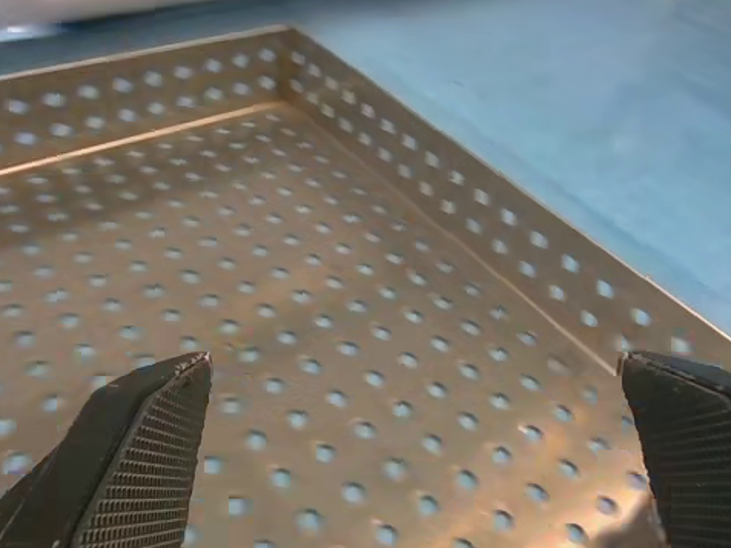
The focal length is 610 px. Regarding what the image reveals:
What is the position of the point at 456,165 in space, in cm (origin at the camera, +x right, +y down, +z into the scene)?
(4.0, -4.8, 27.3)

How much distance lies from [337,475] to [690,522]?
0.121 m

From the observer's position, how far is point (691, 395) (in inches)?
3.28

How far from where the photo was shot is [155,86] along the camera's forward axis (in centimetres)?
29.0

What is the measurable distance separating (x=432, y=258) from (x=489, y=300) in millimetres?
32

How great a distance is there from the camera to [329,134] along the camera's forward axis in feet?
1.075

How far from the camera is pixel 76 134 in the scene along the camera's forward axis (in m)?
0.278

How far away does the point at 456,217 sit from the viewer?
27.9 centimetres

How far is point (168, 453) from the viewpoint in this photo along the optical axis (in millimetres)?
80

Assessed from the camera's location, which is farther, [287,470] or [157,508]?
[287,470]

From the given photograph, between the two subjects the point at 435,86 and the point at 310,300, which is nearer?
the point at 310,300

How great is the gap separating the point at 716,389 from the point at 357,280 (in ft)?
0.593

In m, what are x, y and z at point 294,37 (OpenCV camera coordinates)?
(-0.037, -0.123, 0.320)

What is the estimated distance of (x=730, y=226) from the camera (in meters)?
0.316

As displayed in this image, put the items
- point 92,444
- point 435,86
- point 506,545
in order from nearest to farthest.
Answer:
point 92,444 < point 506,545 < point 435,86

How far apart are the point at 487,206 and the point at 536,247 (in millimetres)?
29

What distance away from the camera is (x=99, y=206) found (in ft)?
0.869

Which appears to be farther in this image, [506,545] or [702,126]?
[702,126]

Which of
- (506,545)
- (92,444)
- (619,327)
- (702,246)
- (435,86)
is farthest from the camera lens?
(435,86)

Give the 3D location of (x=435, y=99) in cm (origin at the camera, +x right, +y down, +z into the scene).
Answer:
(4.1, -10.3, 36.4)

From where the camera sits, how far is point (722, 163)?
36.2cm

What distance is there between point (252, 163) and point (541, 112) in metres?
0.180

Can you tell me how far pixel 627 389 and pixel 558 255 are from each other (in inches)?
5.93
